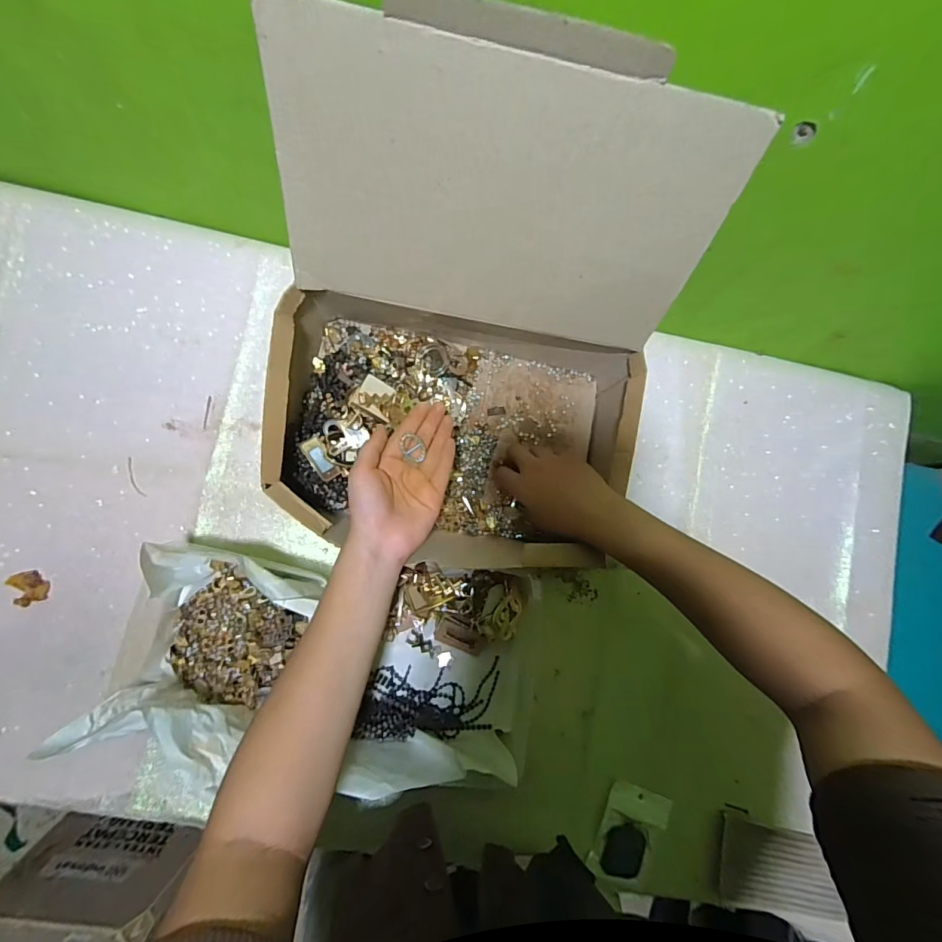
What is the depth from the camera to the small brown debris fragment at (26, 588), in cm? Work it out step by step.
Edges: (13, 600), (51, 587)
True span across the view ≈ 4.1 cm
Apparent span = sqrt((51 - 13)^2 + (600 - 587)^2) = 40 px
Focal length ≈ 470 px
Distance from the camera = focal length * true span / apparent span = 470 * 4.1 / 40 = 48.2 cm
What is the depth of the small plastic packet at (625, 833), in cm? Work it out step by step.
Edges: (645, 788), (613, 883)
True span across the view ≈ 10.4 cm
Apparent span = sqrt((645 - 613)^2 + (883 - 788)^2) = 100 px
Distance from the camera = focal length * true span / apparent span = 470 * 10.4 / 100 = 48.9 cm
